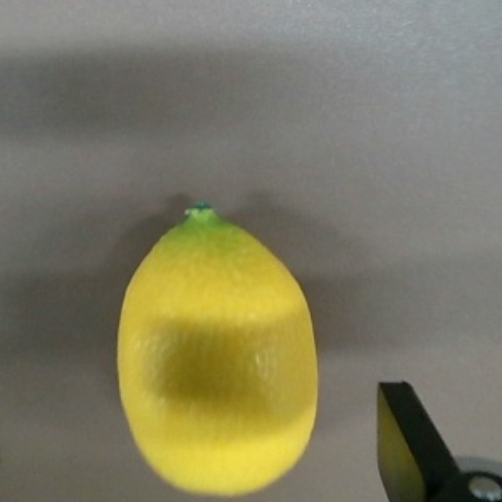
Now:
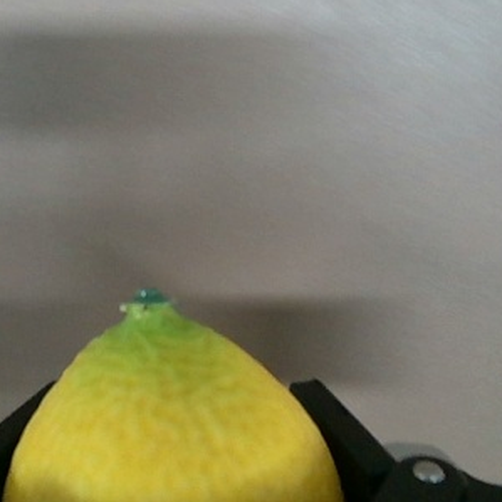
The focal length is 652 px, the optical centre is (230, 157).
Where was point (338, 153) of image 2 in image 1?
[193, 56]
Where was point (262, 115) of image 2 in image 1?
[131, 29]
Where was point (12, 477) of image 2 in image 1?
on the gripper
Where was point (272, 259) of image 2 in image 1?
[150, 146]
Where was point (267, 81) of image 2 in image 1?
[133, 2]
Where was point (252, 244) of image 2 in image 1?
[133, 134]
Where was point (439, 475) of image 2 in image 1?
on the gripper
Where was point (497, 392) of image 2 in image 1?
[340, 245]
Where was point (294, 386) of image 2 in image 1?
on the gripper
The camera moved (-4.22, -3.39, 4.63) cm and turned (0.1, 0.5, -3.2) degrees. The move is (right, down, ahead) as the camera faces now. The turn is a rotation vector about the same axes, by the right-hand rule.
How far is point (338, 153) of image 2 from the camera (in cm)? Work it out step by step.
In image 1: (193, 56)
Lens distortion: small
With the camera's turn undone = (193, 56) rotated by (-0.1, -0.5, 3.2) degrees = (193, 55)
Disparity in x = 193 − 338 = -145 px
Pixels from centre = 193 − 230 = -37 px
Depth = (focal length × move right − pixels from centre × move ahead) / disparity = (652 × (-4.22) − (-37) × 4.63) / (-145) = (-2751.44 − (-171.31)) / (-145) = -2580.13 / (-145) = 17.8 cm
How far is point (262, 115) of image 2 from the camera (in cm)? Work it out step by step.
In image 1: (131, 29)
Lens distortion: small
With the camera's turn undone = (131, 29) rotated by (-0.1, -0.5, 3.2) degrees = (132, 25)
Disparity in x = 132 − 262 = -130 px
Pixels from centre = 132 − 230 = -98 px
Depth = (focal length × move right − pixels from centre × move ahead) / disparity = (652 × (-4.22) − (-98) × 4.63) / (-130) = (-2751.44 − (-453.74)) / (-130) = -2297.7 / (-130) = 17.7 cm
